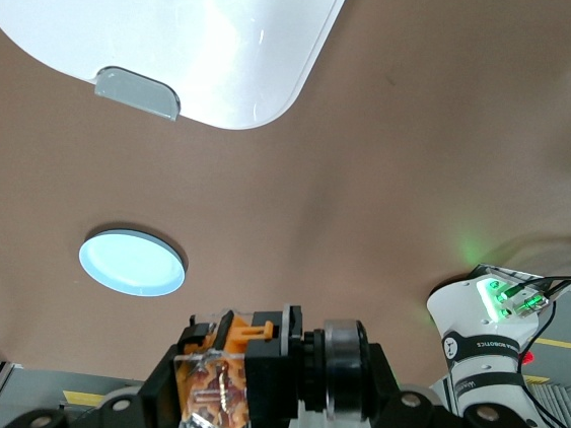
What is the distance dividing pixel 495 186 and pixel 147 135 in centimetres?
50.3

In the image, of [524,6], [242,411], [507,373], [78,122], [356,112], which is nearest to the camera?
[242,411]

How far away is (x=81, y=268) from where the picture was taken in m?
0.761

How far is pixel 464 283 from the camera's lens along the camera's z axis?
0.716 m

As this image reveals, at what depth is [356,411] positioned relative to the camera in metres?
0.130

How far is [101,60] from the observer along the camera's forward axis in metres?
0.299

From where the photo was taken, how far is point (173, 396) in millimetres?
135

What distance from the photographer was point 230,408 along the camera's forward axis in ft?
0.434

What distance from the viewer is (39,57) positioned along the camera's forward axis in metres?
0.301

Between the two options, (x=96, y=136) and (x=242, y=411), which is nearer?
(x=242, y=411)

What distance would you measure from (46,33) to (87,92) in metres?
0.219

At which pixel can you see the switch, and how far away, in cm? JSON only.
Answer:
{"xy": [219, 384], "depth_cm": 13.1}

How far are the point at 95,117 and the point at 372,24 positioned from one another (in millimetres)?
363

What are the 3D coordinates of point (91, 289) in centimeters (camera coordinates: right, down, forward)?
(-39.6, 15.5, 81.6)

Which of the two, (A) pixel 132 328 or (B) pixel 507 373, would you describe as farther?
(A) pixel 132 328

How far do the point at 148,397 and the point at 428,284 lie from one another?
71.7cm

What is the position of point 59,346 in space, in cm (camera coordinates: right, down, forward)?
(-57.7, 33.8, 101.6)

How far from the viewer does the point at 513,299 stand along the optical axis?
0.690 meters
